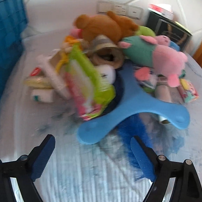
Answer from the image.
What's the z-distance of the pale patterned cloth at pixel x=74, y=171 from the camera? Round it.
Approximately 17 centimeters.
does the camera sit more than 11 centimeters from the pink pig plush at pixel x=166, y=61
Yes.
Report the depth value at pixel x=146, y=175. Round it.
Approximately 7 centimeters.
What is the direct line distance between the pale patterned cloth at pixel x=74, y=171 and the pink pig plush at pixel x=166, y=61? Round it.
Approximately 30 centimeters.
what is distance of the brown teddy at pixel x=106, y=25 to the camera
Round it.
Approximately 23 centimeters.
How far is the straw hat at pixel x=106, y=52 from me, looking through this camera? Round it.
Approximately 25 centimeters.
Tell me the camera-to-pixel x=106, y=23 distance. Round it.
Approximately 23 centimeters.
